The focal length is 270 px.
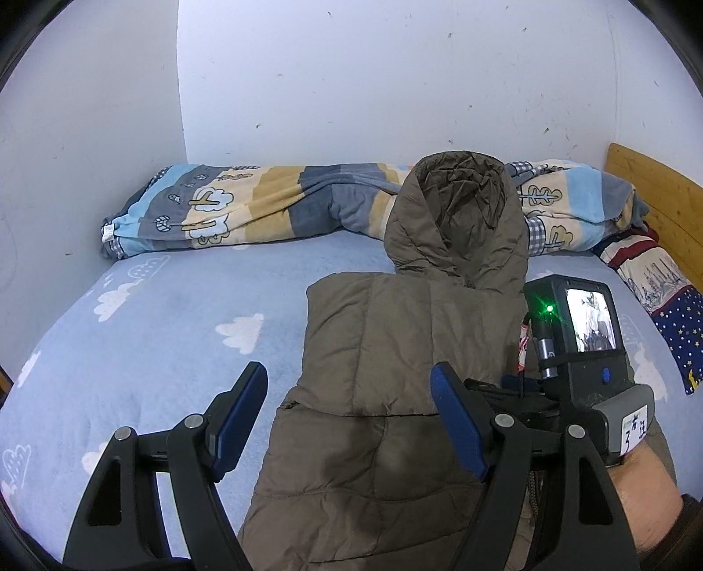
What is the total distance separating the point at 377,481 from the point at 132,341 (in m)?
0.429

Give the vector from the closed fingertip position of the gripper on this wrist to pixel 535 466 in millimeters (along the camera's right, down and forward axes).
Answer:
(60, 21, -73)

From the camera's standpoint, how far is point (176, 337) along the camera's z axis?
35.8cm

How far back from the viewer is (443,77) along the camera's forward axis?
2.238ft

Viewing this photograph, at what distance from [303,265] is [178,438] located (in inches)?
18.32

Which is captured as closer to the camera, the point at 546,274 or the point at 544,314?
the point at 544,314

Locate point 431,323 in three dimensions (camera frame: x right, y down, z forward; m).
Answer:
(0.084, 0.030, 0.269)

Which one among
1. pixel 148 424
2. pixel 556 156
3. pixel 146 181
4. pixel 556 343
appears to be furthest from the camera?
pixel 556 156

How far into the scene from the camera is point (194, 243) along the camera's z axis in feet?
1.890

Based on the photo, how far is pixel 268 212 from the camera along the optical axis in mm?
556

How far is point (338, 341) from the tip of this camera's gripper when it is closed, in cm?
14.2

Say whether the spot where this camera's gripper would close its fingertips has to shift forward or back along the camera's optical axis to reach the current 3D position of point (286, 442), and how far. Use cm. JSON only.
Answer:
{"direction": "forward", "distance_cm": 8.2}

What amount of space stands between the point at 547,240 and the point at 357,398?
585mm

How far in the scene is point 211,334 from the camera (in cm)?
36.7

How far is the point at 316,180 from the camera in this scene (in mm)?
560

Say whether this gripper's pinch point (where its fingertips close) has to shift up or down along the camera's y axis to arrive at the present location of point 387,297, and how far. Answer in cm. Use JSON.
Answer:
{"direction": "up", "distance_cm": 3.1}

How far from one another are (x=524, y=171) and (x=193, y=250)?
2.973ft

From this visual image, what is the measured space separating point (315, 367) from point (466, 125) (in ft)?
3.228

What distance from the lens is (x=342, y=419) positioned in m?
0.231

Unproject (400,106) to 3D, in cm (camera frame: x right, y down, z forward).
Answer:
(18.1, -66.2, 77.5)

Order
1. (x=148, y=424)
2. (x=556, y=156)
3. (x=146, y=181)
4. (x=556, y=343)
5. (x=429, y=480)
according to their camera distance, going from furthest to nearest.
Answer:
(x=556, y=156) → (x=146, y=181) → (x=148, y=424) → (x=429, y=480) → (x=556, y=343)

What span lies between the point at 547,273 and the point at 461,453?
59.5 cm

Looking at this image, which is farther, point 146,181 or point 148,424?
point 146,181

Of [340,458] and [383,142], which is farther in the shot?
[383,142]

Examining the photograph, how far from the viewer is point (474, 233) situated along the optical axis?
0.483 metres

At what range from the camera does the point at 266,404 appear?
0.277 metres

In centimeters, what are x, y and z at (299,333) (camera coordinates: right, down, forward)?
(-7.0, 5.4, 37.1)
